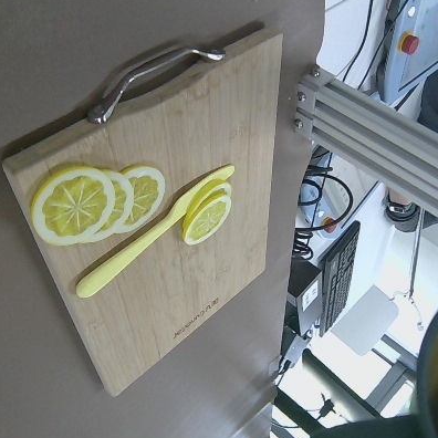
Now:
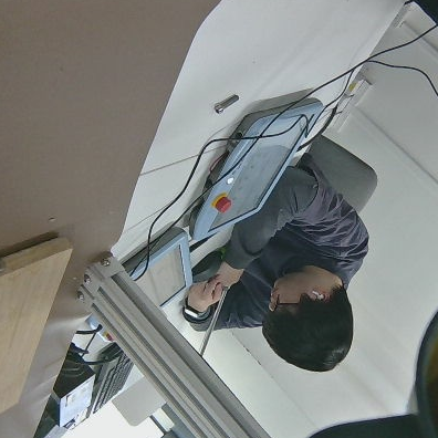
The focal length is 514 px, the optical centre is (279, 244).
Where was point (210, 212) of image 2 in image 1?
[398, 60]
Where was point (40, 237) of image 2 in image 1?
[249, 26]
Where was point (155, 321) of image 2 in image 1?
[384, 114]
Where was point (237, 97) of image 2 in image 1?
out of view
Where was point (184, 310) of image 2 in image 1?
[388, 209]
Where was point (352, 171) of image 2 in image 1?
out of view
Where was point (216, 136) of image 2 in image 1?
out of view
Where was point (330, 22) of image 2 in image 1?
out of view
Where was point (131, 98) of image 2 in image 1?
out of view
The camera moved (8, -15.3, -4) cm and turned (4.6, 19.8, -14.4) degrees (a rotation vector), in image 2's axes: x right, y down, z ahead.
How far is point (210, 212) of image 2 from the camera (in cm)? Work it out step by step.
Same point in image 1: (398, 60)
Lens distortion: small
With the camera's turn undone = (398, 60) rotated by (-4.6, -19.8, 14.4) degrees = (254, 122)
Disparity in y = 122 - 212 = -90 px
Pixels from centre = 122 - 244 = -122 px
Depth = (focal length · move down - pixels from centre · move ahead) / disparity = (514 · (-15.3) - (-122) · (-4)) / (-90) = (-7864.2 - 488) / (-90) = -8352.2 / (-90) = 92.8 cm
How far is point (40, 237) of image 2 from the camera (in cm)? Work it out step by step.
Same point in image 1: (249, 26)
Lens distortion: small
With the camera's turn undone = (249, 26) rotated by (-4.6, -19.8, 14.4) degrees = (120, 38)
Disparity in y = 38 - 237 = -199 px
Pixels from centre = 38 - 244 = -206 px
Depth = (focal length · move down - pixels from centre · move ahead) / disparity = (514 · (-15.3) - (-206) · (-4)) / (-199) = (-7864.2 - 824) / (-199) = -8688.2 / (-199) = 43.7 cm
